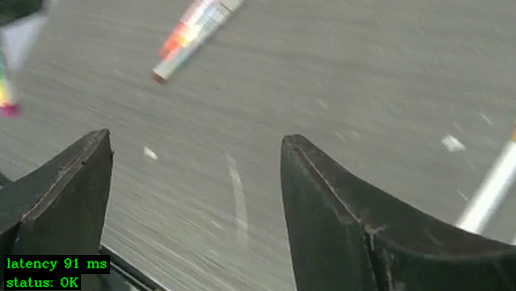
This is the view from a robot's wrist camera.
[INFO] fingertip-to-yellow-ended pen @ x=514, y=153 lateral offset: 201 millimetres to the right.
